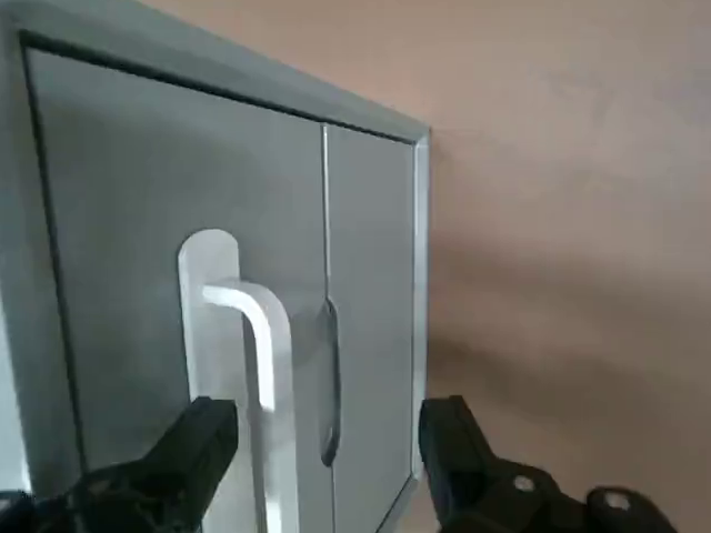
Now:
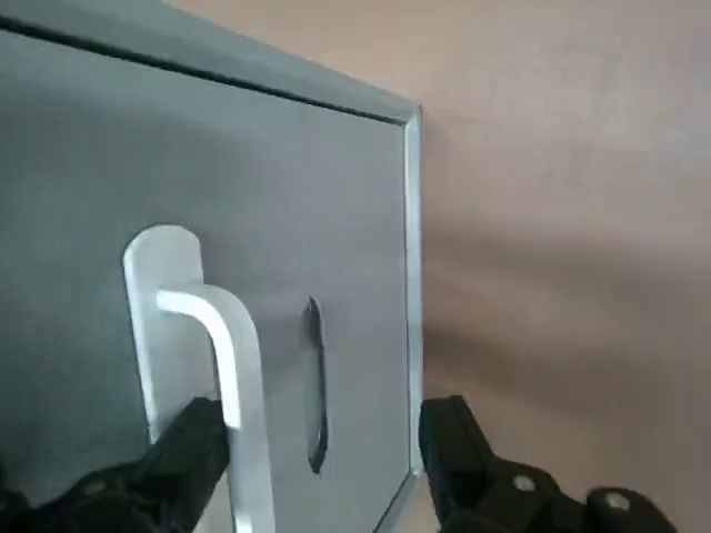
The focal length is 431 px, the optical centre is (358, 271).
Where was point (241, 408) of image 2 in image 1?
[275, 391]
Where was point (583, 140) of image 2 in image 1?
[581, 162]
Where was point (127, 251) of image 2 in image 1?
[181, 250]
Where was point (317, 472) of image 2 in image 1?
[329, 466]
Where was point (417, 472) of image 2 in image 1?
[417, 475]
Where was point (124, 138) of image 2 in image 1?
[183, 152]
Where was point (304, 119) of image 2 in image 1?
[328, 137]
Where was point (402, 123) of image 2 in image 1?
[413, 142]
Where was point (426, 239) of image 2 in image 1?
[432, 250]
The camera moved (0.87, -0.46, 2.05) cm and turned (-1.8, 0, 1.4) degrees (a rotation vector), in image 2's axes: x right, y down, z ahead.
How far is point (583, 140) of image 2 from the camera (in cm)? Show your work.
In image 1: (581, 162)
Lens distortion: small
With the camera's turn undone = (581, 162) rotated by (1.8, 0, -1.4) degrees = (580, 142)
Parallax in x = 580 - 583 = -3 px, too small to triangulate
Depth ≈ 30.0 cm
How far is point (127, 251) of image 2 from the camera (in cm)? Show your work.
In image 1: (181, 250)
Lens distortion: small
With the camera's turn undone = (181, 250) rotated by (1.8, 0, -1.4) degrees = (180, 241)
Parallax in x = 180 - 127 = 53 px
Pixels from centre = 180 - 358 = -178 px
Depth = (focal length · move right - pixels from centre · move ahead) / parallax = (431 · 0.87 - (-178) · 2.05) / 53 = (374.97 - (-364.9)) / 53 = 739.87 / 53 = 14.0 cm
